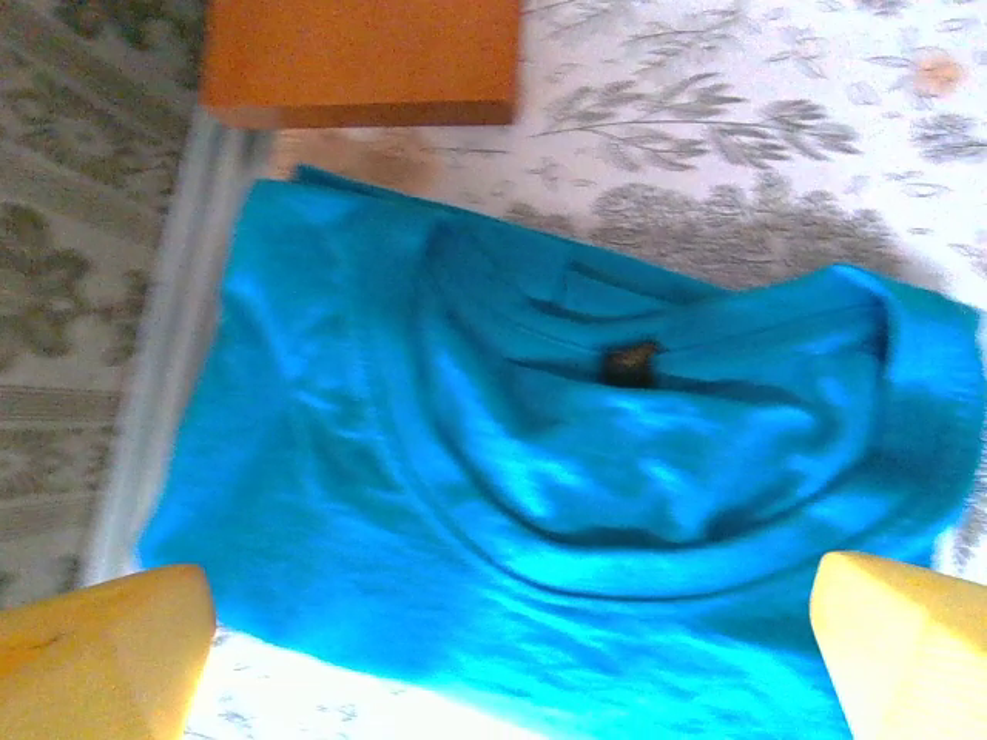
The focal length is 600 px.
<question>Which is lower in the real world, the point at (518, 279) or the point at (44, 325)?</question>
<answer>It's the point at (44, 325).</answer>
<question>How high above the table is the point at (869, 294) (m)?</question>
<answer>It's 0.027 m up.</answer>
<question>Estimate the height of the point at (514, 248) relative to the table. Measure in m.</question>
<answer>Its height is 0.019 m.</answer>
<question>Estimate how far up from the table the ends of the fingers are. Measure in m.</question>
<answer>The drop is 0.119 m.</answer>
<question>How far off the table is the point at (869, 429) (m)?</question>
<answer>It's 0.028 m up.</answer>
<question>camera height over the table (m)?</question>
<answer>It's 0.214 m up.</answer>
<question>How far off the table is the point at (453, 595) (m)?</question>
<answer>It's 0.039 m up.</answer>
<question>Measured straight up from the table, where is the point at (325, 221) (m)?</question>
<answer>It's 0.032 m up.</answer>
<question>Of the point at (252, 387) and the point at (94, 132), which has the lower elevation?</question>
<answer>It's the point at (94, 132).</answer>
